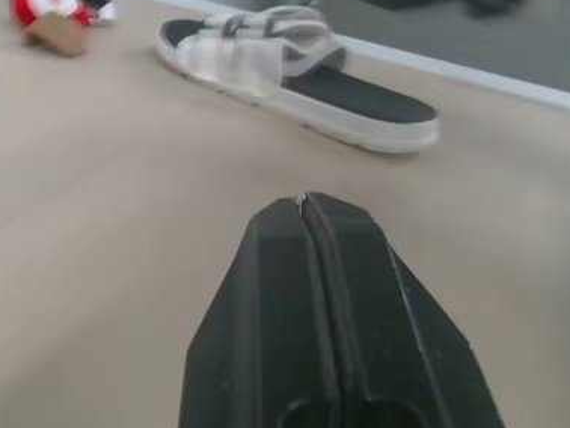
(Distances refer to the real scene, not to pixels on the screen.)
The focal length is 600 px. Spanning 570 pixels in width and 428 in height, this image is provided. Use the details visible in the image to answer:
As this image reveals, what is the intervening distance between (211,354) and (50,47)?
21.67 inches

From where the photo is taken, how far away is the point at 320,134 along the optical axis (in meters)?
0.47

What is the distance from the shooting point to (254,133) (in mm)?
448

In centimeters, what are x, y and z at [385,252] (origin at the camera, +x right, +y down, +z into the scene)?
(1.2, 0.5, 7.3)

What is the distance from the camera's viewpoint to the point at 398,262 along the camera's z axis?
0.238 ft

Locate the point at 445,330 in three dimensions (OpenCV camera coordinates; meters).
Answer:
(0.017, 0.013, 0.066)

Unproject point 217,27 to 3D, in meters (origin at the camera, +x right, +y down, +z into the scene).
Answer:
(-0.059, -0.164, 0.514)

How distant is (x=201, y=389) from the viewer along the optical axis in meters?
0.06

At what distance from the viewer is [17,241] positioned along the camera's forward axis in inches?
10.67

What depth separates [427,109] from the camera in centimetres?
47.6

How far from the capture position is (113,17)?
2.133ft

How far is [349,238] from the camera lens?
74mm

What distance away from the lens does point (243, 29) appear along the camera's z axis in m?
0.49

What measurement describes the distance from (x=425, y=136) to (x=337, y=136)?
0.07m
